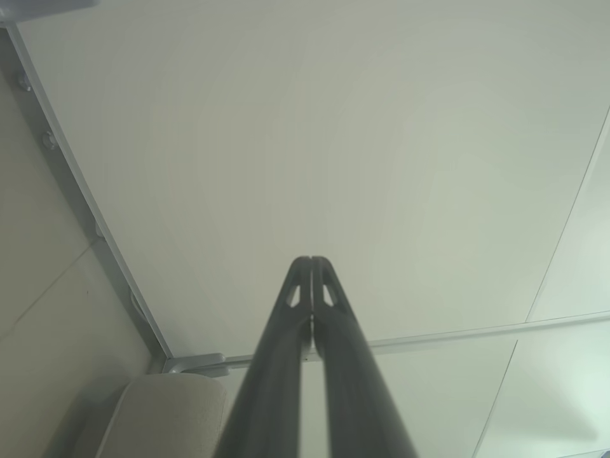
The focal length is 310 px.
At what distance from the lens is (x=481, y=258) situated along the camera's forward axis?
78.7 cm

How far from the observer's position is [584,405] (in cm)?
118.5

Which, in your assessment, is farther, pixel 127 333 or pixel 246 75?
pixel 127 333

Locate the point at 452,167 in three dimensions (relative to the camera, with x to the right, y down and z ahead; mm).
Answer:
(312, -130, 645)

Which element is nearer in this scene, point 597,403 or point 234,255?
point 234,255

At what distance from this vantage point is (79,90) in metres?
0.548

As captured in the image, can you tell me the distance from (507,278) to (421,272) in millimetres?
247

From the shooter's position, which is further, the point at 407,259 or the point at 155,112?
the point at 407,259

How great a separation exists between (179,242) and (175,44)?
1.364 feet

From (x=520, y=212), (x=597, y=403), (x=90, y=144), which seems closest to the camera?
(x=90, y=144)

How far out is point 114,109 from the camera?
56.9cm

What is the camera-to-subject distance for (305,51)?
0.521 m

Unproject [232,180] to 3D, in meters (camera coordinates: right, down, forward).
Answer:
(-0.150, -0.100, 0.653)

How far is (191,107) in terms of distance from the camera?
1.868 feet

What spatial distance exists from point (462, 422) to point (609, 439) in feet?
2.828

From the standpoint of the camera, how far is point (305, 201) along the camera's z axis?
68.5cm

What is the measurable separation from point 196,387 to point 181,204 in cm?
38.3

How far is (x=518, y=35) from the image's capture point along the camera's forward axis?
50.7 centimetres

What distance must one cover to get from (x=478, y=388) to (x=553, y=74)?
1.030 metres

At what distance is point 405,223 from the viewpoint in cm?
72.2

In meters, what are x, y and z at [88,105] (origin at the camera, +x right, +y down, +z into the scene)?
(-0.396, -0.226, 0.563)

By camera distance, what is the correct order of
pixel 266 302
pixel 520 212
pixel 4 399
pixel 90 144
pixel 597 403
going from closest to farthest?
1. pixel 4 399
2. pixel 90 144
3. pixel 520 212
4. pixel 266 302
5. pixel 597 403

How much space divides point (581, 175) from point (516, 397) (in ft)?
2.982
